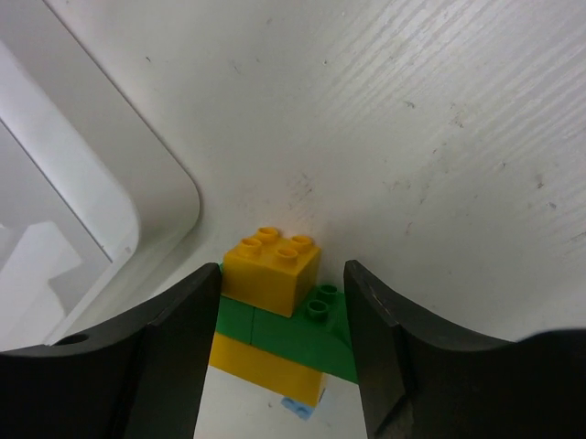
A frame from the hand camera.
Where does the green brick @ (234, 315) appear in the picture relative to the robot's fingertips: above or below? below
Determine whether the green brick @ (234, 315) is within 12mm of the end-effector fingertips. nope
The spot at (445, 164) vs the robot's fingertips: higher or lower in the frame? higher
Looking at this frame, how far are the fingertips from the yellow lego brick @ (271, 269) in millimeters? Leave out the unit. 14
